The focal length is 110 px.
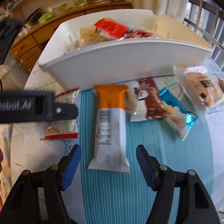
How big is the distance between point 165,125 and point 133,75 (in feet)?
0.322

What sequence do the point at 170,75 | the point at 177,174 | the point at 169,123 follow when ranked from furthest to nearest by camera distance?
the point at 170,75
the point at 169,123
the point at 177,174

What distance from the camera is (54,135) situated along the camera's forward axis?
15.0cm

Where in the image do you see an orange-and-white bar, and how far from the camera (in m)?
[111,130], 0.135 m

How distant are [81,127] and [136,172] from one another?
107 mm

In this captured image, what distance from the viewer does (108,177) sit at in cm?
12.5

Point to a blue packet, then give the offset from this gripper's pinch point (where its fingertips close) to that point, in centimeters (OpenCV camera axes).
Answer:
(177, 115), offset (9.7, -4.1, 0.4)

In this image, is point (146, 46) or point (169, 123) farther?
point (169, 123)

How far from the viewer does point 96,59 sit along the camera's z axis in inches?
4.93

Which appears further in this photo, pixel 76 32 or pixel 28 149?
pixel 76 32

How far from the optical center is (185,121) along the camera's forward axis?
0.127 meters

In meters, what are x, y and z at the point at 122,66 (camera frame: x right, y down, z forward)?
(0.016, -0.068, 0.148)

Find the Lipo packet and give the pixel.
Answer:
(63,122)

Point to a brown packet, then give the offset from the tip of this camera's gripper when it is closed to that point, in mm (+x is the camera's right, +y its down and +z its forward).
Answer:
(149, 103), offset (56, -57, 15)

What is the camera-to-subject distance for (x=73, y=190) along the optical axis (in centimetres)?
11.9

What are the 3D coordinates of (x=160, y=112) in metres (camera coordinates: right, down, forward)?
(0.067, 0.000, 0.136)

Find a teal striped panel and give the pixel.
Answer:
(132, 189)

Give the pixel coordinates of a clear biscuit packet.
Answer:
[201,85]

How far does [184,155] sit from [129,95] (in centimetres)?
13.2

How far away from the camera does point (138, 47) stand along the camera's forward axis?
0.116m

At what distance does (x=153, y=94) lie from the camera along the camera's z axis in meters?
0.149

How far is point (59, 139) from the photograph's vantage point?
15.5cm

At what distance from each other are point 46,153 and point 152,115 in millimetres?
182
